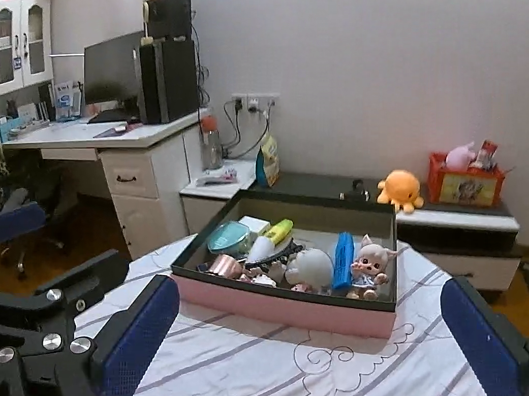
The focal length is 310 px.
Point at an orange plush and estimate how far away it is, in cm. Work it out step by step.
Location: (400, 189)
Opposite edges: (400, 209), (401, 170)
Size in the image = √((401 - 400)² + (209 - 170)²) = 39 px
Actual size ≈ 15.6 cm
Depth = focal length × actual size / size in the image = 310 × 15.6 / 39 = 124.0 cm
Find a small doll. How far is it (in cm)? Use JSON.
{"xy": [369, 273], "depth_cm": 36.2}
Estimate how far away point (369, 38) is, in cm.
124.1
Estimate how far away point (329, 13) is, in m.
1.23
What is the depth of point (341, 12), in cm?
121.6
